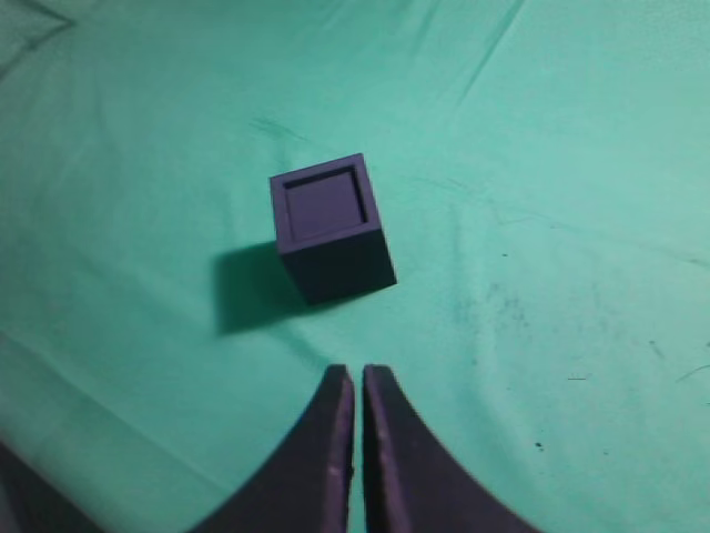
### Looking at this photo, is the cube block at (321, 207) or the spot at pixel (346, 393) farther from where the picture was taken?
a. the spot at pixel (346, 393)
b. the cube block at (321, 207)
b.

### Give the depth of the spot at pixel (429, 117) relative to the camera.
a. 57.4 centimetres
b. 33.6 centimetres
a.

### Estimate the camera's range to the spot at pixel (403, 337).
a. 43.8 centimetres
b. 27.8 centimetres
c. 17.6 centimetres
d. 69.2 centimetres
a.

